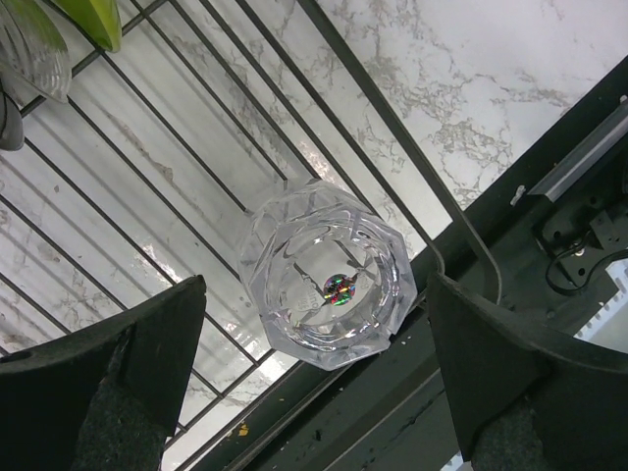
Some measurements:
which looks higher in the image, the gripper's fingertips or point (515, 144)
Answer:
Point (515, 144)
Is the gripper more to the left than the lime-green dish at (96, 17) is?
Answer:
No
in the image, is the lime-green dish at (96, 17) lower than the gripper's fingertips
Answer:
No
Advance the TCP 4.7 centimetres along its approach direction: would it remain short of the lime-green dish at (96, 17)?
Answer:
Yes
